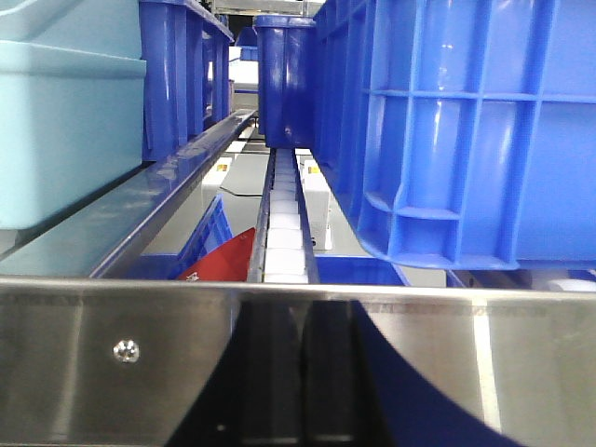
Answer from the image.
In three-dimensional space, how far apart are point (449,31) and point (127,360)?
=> 18.9cm
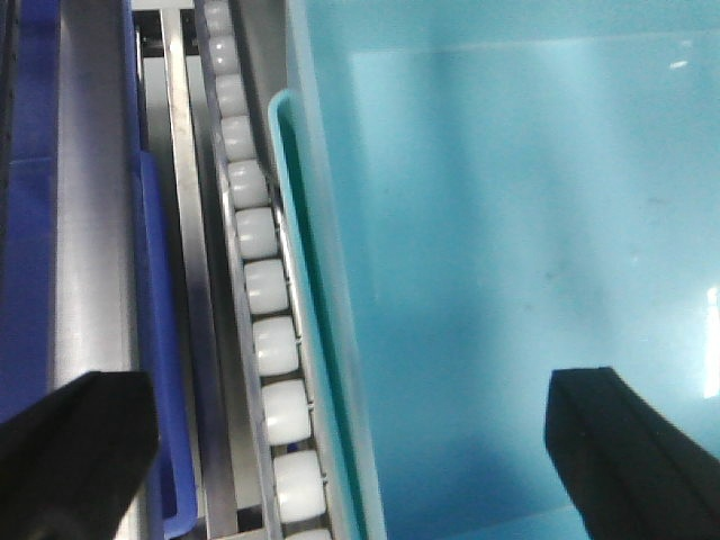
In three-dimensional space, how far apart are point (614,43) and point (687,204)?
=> 8.8cm
